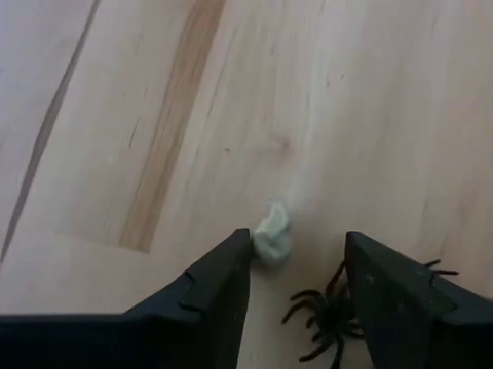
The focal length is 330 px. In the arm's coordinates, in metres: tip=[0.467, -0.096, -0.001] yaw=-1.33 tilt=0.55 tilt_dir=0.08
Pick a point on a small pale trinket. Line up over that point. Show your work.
Small pale trinket: pixel (273, 231)
Going straight down, the gripper lands at: (297, 245)
Gap right in the picture ≈ -0.008 m
Gap up in the picture ≈ 0.004 m
Picture right, in the arm's axes = (cos(yaw), sin(yaw)) = (cos(-1.33), sin(-1.33)) = (0.238, -0.971)
Picture up, in the arm's axes = (-sin(yaw), cos(yaw)) = (0.971, 0.238)
Move = gap right × picture right + gap up × picture up = -0.008 × (0.238, -0.971) + 0.004 × (0.971, 0.238) = (0.002, 0.009) m
Goal = tip + move = (0.467, -0.096) + (0.002, 0.009) = (0.469, -0.087) m
Distance to move = √(0.002² + 0.009²) = 0.009 m
Lined up to begin with (within 0.02 m)? 0.009 < 0.02, so yes
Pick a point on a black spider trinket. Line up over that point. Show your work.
Black spider trinket: pixel (333, 314)
Going straight down, the gripper lands at: (297, 245)
Gap right in the picture ≈ 0.011 m
Gap up in the picture ≈ -0.022 m
Picture right, in the arm's axes = (cos(yaw), sin(yaw)) = (cos(-1.33), sin(-1.33)) = (0.238, -0.971)
Picture up, in the arm's axes = (-sin(yaw), cos(yaw)) = (0.971, 0.238)
Move = gap right × picture right + gap up × picture up = 0.011 × (0.238, -0.971) + (-0.022) × (0.971, 0.238) = (-0.019, -0.016) m
Goal = tip + move = (0.467, -0.096) + (-0.019, -0.016) = (0.448, -0.112) m
Distance to move = √((-0.019)² + (-0.016)²) = 0.025 m
Lined up to begin with (within 0.02 m)? 0.025 ≥ 0.02, so no
